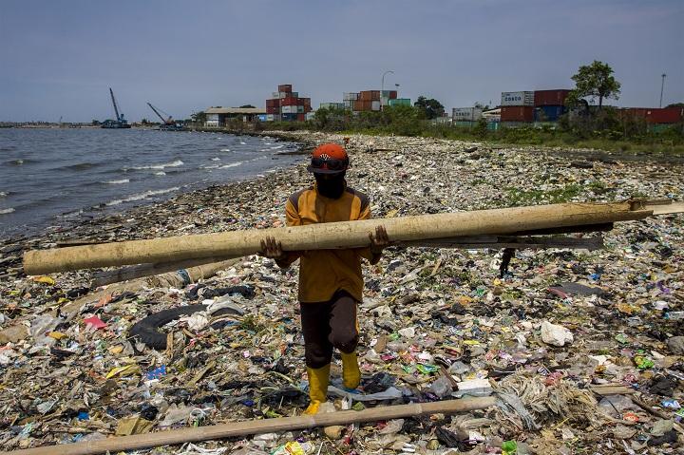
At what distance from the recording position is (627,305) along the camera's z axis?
214 inches

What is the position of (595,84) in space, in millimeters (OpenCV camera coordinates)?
(19819, -11229, 36656)

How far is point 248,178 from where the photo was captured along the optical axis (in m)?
23.9

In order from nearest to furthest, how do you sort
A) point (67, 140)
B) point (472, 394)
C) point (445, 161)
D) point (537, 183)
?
point (472, 394)
point (537, 183)
point (445, 161)
point (67, 140)

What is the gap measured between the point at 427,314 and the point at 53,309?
16.8ft

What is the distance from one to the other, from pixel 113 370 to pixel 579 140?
33070 mm

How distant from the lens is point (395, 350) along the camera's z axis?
181 inches

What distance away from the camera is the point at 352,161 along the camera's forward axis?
2484 cm

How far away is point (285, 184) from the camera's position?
19.0 m

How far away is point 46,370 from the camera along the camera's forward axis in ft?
15.0

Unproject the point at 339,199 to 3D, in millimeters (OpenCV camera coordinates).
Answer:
(-16, -194, 3188)

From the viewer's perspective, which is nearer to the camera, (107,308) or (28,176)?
(107,308)

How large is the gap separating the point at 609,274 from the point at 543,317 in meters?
1.99

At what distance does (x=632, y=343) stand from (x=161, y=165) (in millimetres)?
31068

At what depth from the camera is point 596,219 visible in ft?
9.68

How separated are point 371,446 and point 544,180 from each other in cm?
1164

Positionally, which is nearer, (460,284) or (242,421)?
(242,421)

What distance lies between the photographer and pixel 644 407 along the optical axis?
135 inches

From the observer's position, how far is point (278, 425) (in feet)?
10.4

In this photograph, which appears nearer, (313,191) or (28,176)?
(313,191)

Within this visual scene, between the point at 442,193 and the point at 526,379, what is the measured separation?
29.6 ft

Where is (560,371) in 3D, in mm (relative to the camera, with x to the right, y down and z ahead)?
(1881, 1241, 4023)

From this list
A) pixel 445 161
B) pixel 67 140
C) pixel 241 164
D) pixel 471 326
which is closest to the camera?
pixel 471 326
